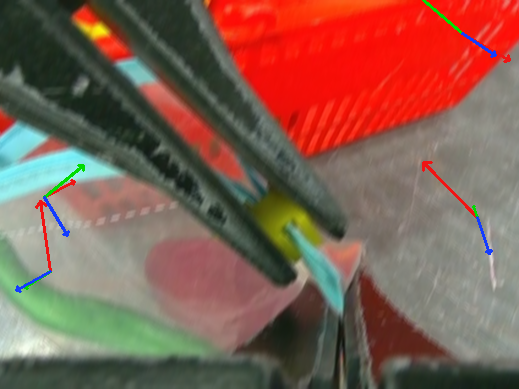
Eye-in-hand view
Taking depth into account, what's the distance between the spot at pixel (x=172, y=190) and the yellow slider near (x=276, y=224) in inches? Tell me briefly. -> Straight line: 0.8 inches.
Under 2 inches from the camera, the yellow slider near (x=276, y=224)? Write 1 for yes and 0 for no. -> 0
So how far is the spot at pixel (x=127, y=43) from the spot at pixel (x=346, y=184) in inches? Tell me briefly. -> My estimate is 16.5 inches.
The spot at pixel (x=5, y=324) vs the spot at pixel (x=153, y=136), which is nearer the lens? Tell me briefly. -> the spot at pixel (x=153, y=136)
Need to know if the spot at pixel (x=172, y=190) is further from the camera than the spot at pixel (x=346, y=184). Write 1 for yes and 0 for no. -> 0
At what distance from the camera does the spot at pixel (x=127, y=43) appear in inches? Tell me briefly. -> It's about 3.3 inches away.
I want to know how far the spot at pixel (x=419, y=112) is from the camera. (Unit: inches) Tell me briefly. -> Close to 19.4 inches.
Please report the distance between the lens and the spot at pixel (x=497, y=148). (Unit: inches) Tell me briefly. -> 20.5 inches or so.
